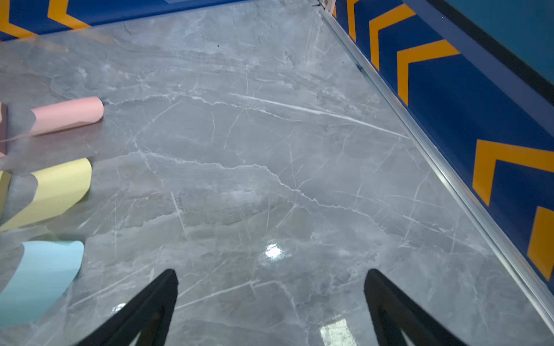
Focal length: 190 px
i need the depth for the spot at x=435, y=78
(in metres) 0.266 metres
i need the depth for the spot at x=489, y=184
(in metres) 0.239 metres
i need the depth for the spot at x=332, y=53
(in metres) 0.302 metres
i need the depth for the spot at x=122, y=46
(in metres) 0.298 metres
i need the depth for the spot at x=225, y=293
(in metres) 0.165 metres
